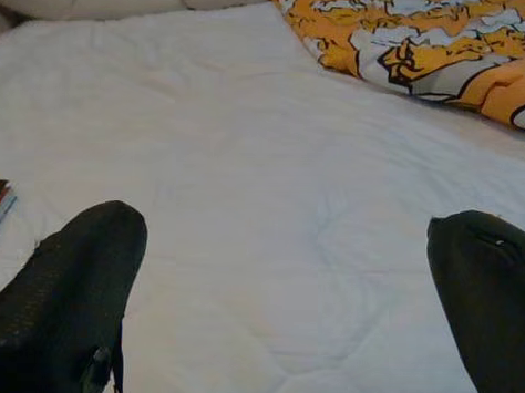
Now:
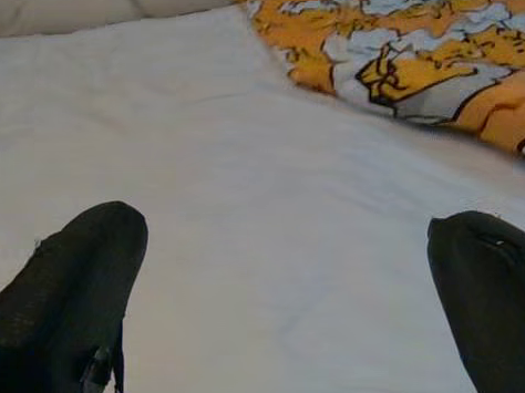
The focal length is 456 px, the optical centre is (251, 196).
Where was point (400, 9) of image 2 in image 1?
[421, 11]
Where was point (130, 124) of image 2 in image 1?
[181, 92]
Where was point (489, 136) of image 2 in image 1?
[488, 111]
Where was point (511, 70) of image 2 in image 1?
[511, 58]
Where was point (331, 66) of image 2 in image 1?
[357, 53]
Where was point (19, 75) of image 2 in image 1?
[79, 52]
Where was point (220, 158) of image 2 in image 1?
[260, 120]
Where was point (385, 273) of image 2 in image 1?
[394, 203]
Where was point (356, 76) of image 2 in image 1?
[378, 60]
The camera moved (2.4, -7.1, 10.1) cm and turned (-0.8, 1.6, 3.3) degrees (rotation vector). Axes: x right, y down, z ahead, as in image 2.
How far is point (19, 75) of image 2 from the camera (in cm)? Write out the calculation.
Match in image 1: (79, 52)
Lens distortion: small
With the camera's turn undone = (79, 52) rotated by (0.8, -1.6, -3.3) degrees = (55, 54)
Shift in x = 55 − 19 = 36 px
Pixels from centre = 55 − 251 = -196 px
Depth = (focal length × move right − pixels from centre × move ahead) ÷ shift = (456 × 2.4 − (-196) × 10.1) ÷ 36 = (1094.4 − (-1979.6)) ÷ 36 = 3074 ÷ 36 = 85.4 cm
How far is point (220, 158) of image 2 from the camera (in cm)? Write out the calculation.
Match in image 1: (260, 120)
Lens distortion: small
With the camera's turn undone = (260, 120) rotated by (0.8, -1.6, -3.3) degrees = (243, 113)
Shift in y = 113 − 158 = -45 px
Pixels from centre = 113 − 196 = -83 px
Depth = (focal length × move down − pixels from centre × move ahead) ÷ shift = (456 × (-7.1) − (-83) × 10.1) ÷ (-45) = (-3237.6 − (-838.3)) ÷ (-45) = -2399.3 ÷ (-45) = 53.3 cm
